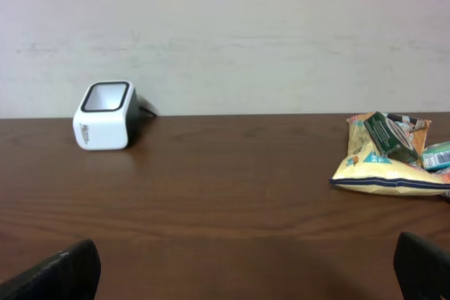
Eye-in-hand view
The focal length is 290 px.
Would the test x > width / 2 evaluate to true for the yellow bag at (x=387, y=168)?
yes
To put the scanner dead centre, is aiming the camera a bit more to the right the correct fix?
no
